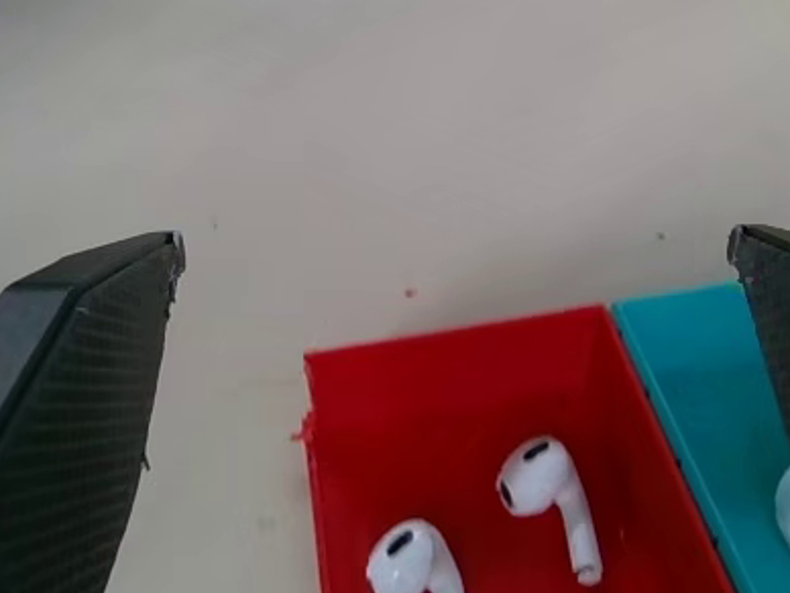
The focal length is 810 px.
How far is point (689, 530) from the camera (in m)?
0.162
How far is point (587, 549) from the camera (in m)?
0.181
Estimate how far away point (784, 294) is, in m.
0.091
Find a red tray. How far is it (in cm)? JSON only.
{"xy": [414, 426], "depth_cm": 20.8}
